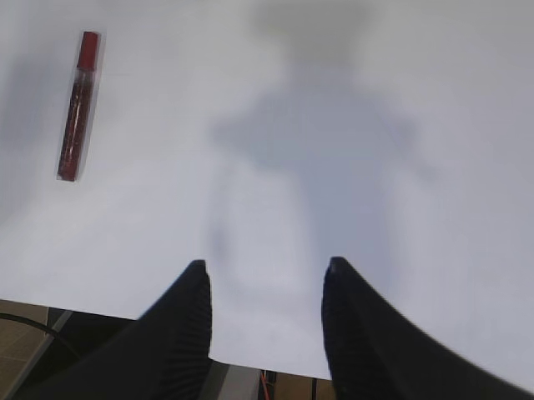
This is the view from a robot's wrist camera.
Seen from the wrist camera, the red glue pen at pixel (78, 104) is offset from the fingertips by 15.5 cm left.
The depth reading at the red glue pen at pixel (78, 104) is 35.3 cm.
